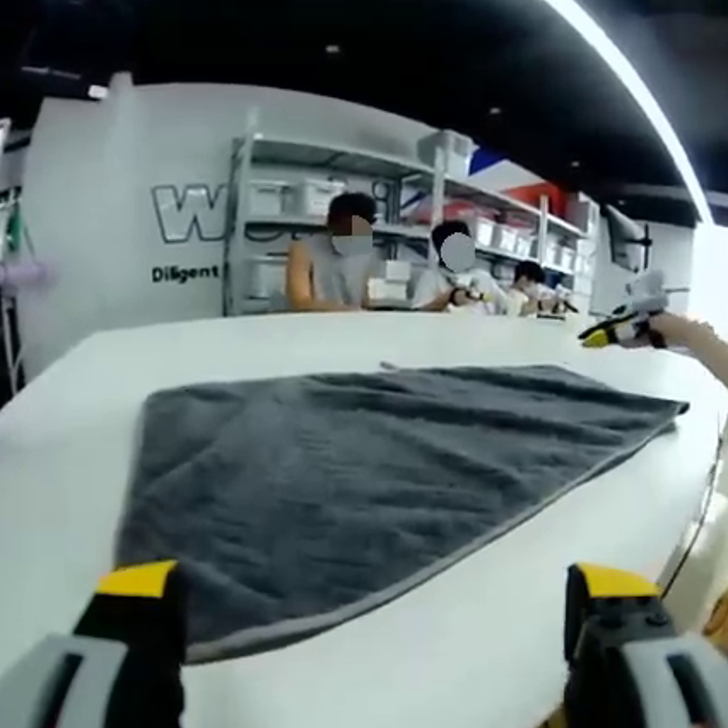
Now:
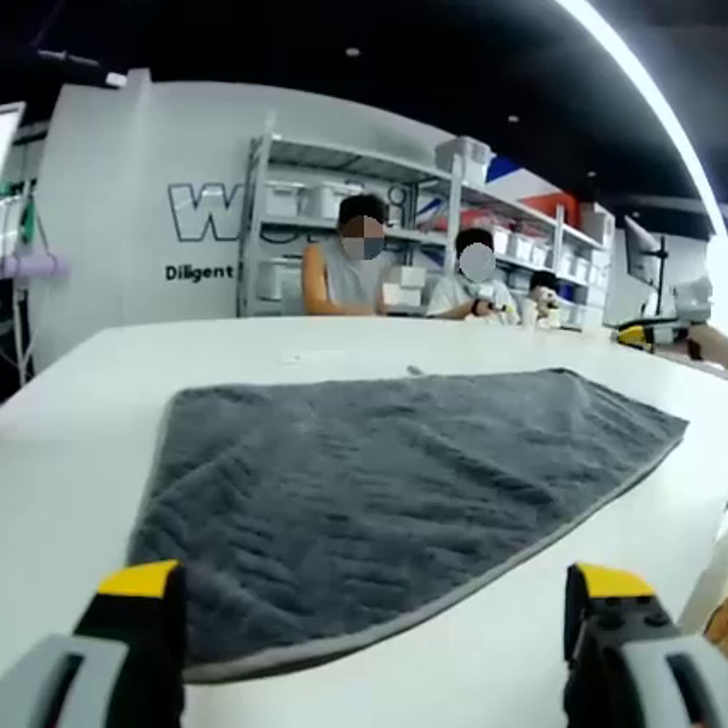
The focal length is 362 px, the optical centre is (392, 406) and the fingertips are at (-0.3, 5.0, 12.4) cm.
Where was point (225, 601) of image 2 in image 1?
[206, 587]
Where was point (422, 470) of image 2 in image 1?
[391, 459]
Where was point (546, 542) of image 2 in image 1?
[512, 523]
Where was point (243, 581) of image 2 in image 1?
[222, 568]
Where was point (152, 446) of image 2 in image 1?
[131, 446]
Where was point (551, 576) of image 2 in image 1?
[517, 555]
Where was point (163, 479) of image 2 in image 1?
[142, 477]
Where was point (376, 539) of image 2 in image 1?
[345, 524]
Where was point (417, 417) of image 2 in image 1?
[388, 409]
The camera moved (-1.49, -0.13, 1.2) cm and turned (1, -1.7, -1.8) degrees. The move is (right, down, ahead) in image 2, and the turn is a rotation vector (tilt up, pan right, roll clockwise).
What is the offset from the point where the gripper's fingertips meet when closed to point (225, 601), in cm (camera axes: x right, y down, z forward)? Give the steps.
Same point in image 1: (206, 587)
Lens distortion: too large to triangulate
Depth ≈ 13.2 cm
Right of the camera ≈ -7.5 cm
Down from the camera ≈ 8.7 cm
Offset = (right, down, depth) − fingertips = (-7.5, 8.7, 13.2) − (-0.3, 5.0, 12.4) = (-7.2, 3.7, 0.8) cm
Between the fingers? no
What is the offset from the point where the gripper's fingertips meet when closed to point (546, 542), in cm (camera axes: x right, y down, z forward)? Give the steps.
Same point in image 1: (512, 523)
Lens distortion: too large to triangulate
Depth ≈ 20.1 cm
Right of the camera ≈ 9.7 cm
Down from the camera ≈ 8.5 cm
Offset = (right, down, depth) − fingertips = (9.7, 8.5, 20.1) − (-0.3, 5.0, 12.4) = (10.0, 3.5, 7.7) cm
Between the fingers? no
